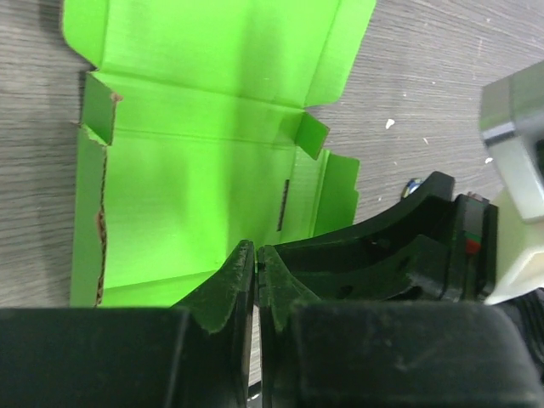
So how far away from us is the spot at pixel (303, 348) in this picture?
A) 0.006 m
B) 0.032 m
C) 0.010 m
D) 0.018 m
B)
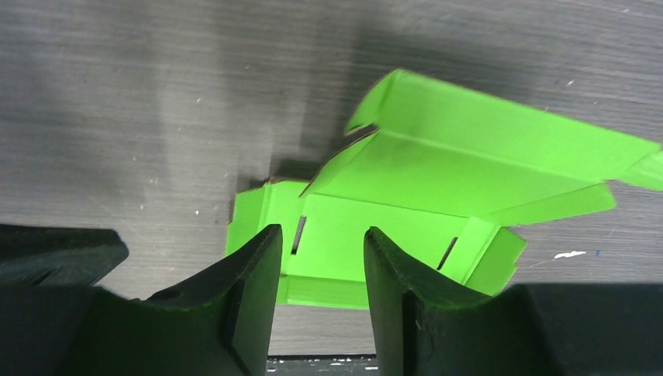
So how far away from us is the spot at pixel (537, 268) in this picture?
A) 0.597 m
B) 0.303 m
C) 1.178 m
B)
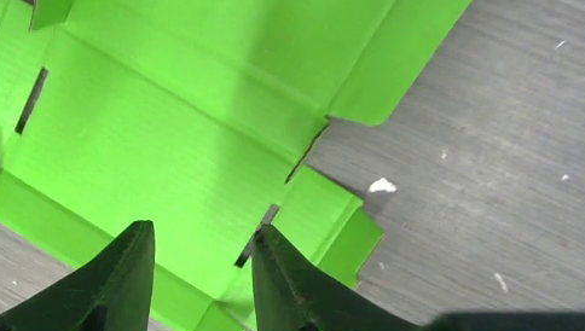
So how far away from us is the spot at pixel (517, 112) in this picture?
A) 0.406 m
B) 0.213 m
B)
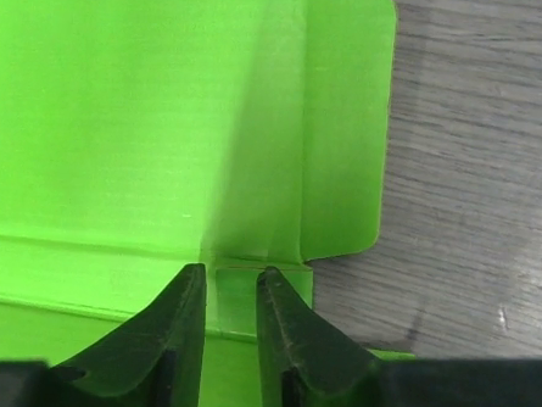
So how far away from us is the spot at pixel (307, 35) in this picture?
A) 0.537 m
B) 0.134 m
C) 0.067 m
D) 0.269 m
B)
